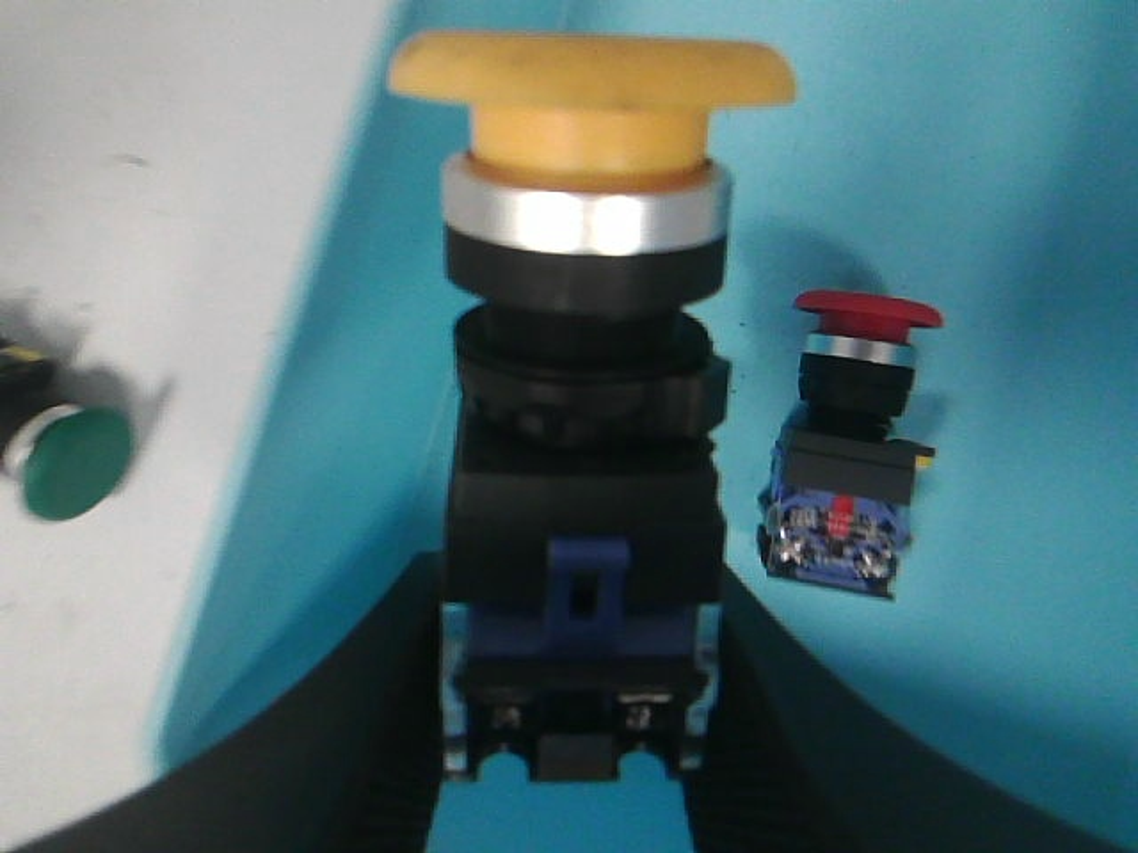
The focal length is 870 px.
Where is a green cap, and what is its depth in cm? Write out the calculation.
Pixel: (77, 462)
Endpoints: (48, 520), (103, 409)
Size in the image = √((103 − 48)² + (520 − 409)²) = 124 px
Physical size ≈ 3.8 cm
Depth = focal length × physical size / size in the image = 870 × 3.8 / 124 = 26.7 cm
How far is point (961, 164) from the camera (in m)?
0.250
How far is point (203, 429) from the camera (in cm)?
28.4
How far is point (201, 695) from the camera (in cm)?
18.5
